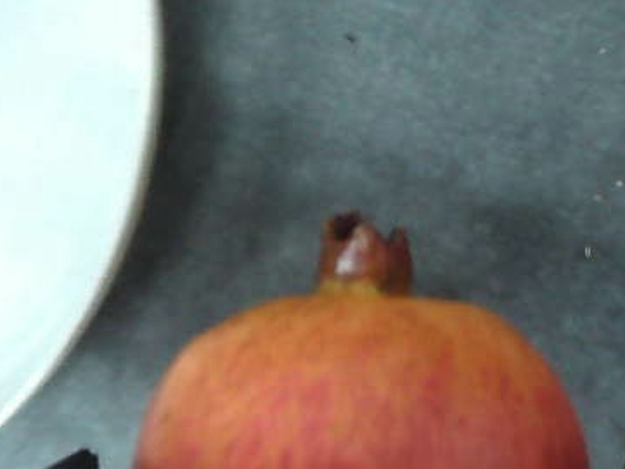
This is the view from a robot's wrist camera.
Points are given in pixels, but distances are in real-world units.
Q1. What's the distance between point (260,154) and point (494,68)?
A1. 53 millimeters.

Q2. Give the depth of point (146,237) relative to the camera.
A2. 183 millimeters.

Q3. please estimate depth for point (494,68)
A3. 162 millimeters.

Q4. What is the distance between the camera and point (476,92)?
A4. 163 millimeters.

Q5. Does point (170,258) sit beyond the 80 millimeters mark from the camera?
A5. Yep.

